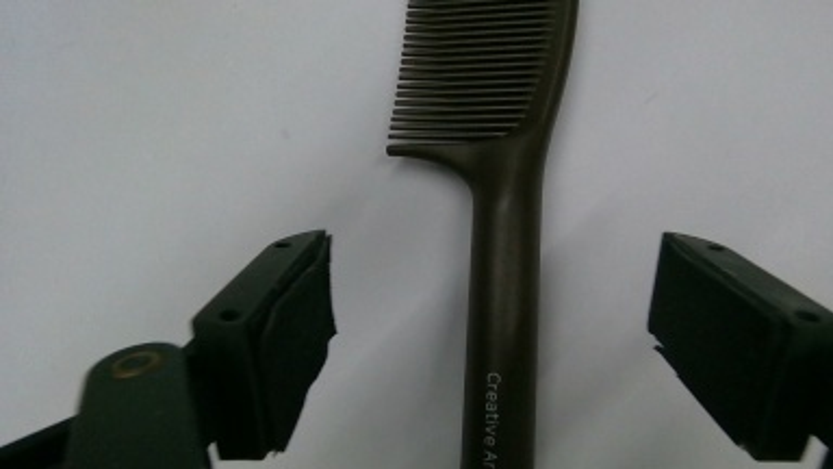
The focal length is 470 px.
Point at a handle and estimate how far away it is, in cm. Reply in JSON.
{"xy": [500, 407], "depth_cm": 11.4}
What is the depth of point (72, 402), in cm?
14.7
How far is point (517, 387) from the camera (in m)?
0.116
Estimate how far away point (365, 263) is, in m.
0.143
